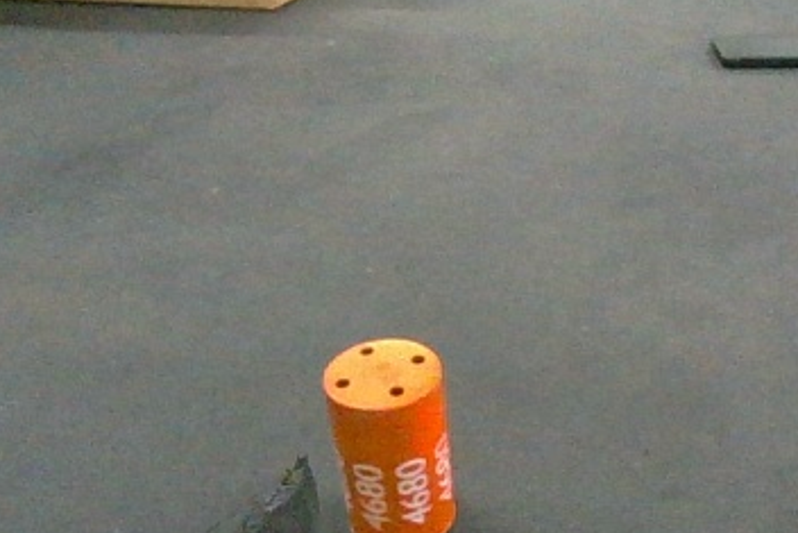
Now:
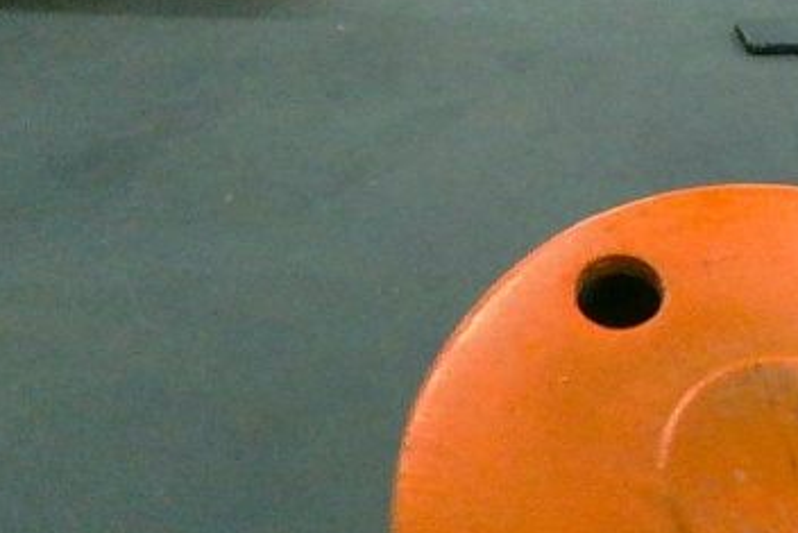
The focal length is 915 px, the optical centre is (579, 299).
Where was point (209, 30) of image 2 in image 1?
[204, 45]
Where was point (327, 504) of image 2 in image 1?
[293, 454]
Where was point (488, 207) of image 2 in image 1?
[463, 200]
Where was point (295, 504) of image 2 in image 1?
[263, 454]
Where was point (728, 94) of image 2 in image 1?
[701, 102]
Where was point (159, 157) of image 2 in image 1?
[150, 156]
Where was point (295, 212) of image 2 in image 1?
[278, 203]
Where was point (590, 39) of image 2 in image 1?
[571, 54]
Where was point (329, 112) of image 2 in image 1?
[316, 117]
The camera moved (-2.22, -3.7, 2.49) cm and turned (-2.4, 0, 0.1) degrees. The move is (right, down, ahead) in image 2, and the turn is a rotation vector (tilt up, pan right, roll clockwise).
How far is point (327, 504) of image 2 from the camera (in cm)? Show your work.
Match in image 1: (293, 454)
Lens distortion: small
With the camera's turn undone = (293, 454) rotated by (2.4, 0, -0.1) degrees = (295, 415)
Disparity in y = 415 - 504 = -89 px
Pixels from centre = 415 - 299 = 116 px
Depth = (focal length * move down - pixels from centre * move ahead) / disparity = (915 * (-3.7) - 116 * 2.49) / (-89) = (-3385.5 - 288.84) / (-89) = -3674.34 / (-89) = 41.3 cm
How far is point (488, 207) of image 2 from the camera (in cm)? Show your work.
Match in image 1: (463, 200)
Lens distortion: small
With the camera's turn undone = (463, 200) rotated by (2.4, 0, -0.1) degrees = (462, 161)
Disparity in y = 161 - 207 = -46 px
Pixels from centre = 161 - 299 = -138 px
Depth = (focal length * move down - pixels from centre * move ahead) / disparity = (915 * (-3.7) - (-138) * 2.49) / (-46) = (-3385.5 - (-343.62)) / (-46) = -3041.88 / (-46) = 66.1 cm
